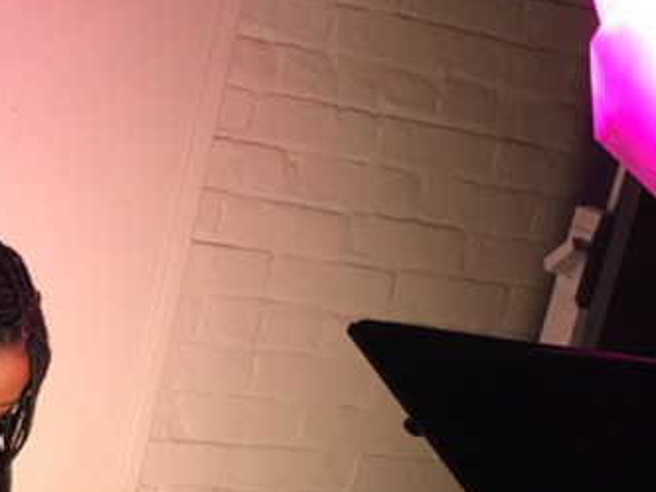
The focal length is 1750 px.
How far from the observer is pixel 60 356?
9.36 ft

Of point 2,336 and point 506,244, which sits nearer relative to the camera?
point 2,336

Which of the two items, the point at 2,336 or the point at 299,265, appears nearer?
the point at 2,336

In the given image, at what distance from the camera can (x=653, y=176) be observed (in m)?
2.56

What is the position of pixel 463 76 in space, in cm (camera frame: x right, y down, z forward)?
(24, -30, 309)

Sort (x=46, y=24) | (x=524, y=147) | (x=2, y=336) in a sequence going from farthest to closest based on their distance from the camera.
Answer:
(x=524, y=147), (x=46, y=24), (x=2, y=336)

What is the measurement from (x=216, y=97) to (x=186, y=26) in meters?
0.13

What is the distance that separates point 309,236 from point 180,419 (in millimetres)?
385

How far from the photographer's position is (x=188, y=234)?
9.51ft

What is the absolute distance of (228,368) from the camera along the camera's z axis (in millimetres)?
3009

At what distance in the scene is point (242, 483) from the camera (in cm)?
308

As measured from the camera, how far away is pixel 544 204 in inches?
127

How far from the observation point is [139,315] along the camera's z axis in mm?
2895

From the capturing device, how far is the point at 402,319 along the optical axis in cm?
313

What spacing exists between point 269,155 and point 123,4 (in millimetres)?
376

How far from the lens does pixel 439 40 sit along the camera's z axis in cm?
305

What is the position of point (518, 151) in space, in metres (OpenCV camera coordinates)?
(0.34, -0.17, 3.18)

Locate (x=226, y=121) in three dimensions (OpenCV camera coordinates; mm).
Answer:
(-168, -207, 2891)

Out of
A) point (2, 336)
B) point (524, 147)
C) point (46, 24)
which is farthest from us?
point (524, 147)

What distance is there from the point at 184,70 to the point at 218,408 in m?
0.60

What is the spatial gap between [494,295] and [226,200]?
58cm

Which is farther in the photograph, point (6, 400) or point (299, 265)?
point (299, 265)

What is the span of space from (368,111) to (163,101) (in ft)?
1.28
